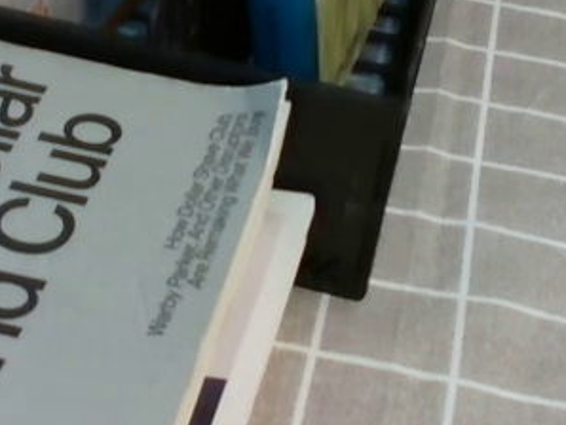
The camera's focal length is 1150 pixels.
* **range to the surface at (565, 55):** 0.533 meters
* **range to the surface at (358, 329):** 0.404 meters
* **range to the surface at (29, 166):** 0.321 meters
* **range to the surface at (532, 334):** 0.412 meters
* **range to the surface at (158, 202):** 0.316 meters
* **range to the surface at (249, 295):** 0.347 meters
